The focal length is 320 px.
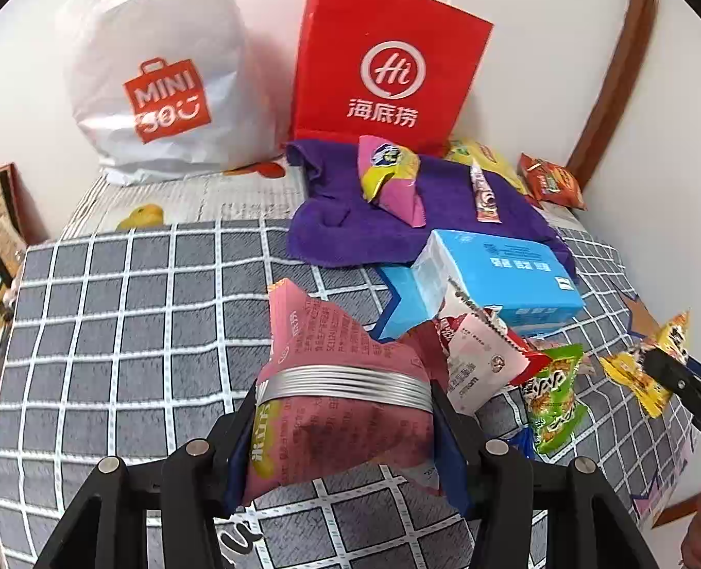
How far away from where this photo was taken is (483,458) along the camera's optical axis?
67mm

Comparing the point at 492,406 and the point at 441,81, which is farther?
the point at 441,81

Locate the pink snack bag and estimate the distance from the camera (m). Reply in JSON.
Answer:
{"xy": [337, 401], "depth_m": 0.077}

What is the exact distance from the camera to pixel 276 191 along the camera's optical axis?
0.352 metres

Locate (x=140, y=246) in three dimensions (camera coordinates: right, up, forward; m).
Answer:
(-0.185, 0.036, 0.234)

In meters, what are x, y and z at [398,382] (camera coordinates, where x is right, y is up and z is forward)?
(0.014, -0.028, 0.087)

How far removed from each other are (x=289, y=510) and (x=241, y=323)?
0.432 ft

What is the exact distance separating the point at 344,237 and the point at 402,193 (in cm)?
11.3

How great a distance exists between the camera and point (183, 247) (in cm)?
24.9

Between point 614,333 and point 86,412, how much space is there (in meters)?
0.561

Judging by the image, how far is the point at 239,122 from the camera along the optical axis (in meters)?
0.317

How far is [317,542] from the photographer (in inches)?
5.12

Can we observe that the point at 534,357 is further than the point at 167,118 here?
No

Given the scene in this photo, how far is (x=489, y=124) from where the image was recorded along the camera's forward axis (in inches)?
20.55

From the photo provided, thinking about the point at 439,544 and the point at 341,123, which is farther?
the point at 341,123

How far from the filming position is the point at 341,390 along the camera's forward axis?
80 millimetres

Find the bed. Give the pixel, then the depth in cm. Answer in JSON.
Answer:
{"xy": [95, 319], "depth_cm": 18.8}

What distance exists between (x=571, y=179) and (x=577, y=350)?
599 millimetres

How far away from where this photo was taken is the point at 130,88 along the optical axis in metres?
0.229
